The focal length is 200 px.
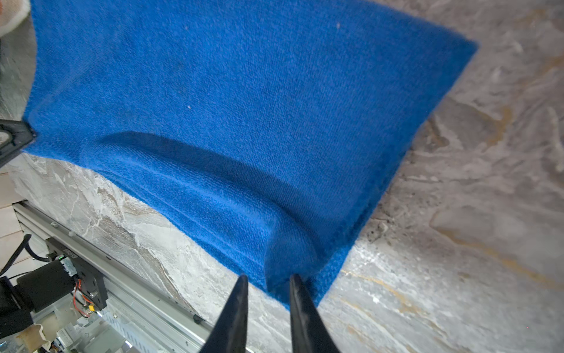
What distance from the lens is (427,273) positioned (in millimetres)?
101

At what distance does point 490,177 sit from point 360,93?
6.2 centimetres

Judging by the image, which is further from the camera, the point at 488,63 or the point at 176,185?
the point at 176,185

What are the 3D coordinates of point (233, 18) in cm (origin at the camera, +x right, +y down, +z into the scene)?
(-1.7, -6.8, 9.3)

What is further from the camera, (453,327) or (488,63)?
(453,327)

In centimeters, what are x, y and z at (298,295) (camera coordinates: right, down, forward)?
(1.1, 4.4, 7.6)

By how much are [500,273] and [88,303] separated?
21.21 inches

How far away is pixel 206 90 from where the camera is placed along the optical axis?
0.360 ft

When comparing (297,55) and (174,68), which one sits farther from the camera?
(174,68)

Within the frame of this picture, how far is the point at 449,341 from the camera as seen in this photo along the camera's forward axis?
0.105 m

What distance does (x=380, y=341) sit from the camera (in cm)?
12.3

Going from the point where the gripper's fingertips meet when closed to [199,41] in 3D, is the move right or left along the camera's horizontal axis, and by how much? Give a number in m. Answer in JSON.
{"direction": "left", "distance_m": 0.035}

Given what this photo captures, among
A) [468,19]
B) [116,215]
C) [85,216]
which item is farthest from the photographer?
[85,216]

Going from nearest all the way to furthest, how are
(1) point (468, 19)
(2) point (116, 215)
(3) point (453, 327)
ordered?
(1) point (468, 19), (3) point (453, 327), (2) point (116, 215)

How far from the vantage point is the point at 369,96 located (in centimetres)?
8.5

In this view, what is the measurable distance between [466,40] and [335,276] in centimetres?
12.1

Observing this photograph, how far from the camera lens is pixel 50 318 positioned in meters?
0.561

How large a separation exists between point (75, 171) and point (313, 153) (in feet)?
1.079

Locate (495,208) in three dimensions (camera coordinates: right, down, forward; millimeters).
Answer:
(96, 14, 83)

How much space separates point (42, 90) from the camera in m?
0.181

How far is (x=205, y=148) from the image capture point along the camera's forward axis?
0.122m

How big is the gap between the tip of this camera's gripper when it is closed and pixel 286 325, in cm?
9.1

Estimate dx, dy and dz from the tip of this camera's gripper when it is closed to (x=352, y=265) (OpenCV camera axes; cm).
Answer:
(5.1, 0.2, 2.5)

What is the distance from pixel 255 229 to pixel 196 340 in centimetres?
20.5

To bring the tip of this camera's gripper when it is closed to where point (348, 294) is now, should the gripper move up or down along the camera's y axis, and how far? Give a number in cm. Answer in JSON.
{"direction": "down", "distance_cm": 2.2}

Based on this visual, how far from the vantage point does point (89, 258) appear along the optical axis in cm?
33.1

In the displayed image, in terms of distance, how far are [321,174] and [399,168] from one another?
0.120 ft
